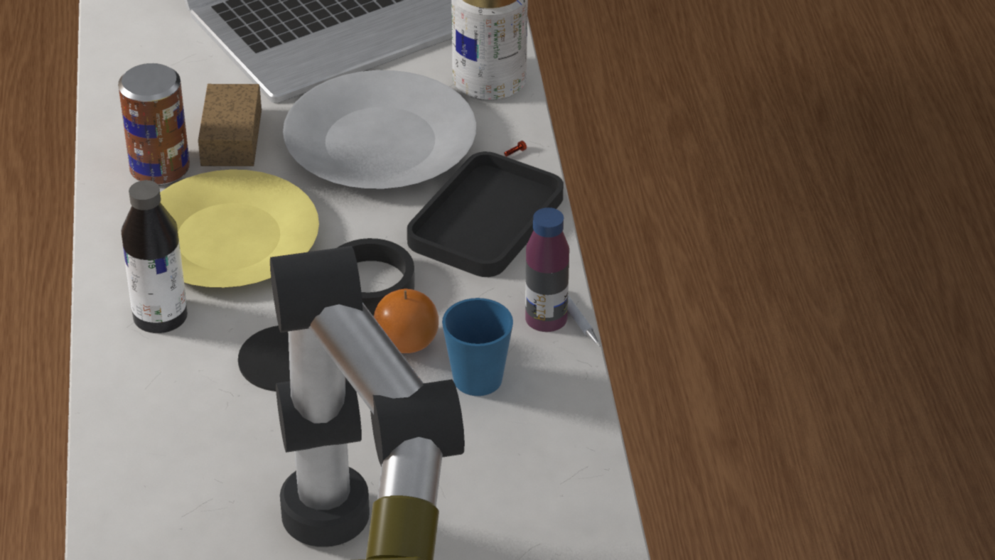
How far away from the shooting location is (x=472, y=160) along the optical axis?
8.240 feet

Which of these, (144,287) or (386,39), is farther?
(386,39)

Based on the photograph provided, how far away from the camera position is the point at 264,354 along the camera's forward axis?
230.1 cm

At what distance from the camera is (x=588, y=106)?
385.5 cm

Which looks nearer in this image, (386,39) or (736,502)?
(386,39)

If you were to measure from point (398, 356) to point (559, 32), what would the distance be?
220.3 cm

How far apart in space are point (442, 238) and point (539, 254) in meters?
0.195

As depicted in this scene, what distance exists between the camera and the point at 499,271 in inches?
94.35

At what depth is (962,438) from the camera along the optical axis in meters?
3.276

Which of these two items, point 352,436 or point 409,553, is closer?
point 409,553

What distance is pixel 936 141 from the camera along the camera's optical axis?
378.8 centimetres

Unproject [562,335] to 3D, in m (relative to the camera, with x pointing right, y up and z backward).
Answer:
(0.066, -0.056, -2.329)

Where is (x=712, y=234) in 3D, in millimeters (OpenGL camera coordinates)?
(337, 71, -3609)

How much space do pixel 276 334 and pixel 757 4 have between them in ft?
6.432

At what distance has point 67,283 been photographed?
3.519m

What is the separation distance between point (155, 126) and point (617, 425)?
0.608 m

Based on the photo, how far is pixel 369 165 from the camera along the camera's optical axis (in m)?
2.527
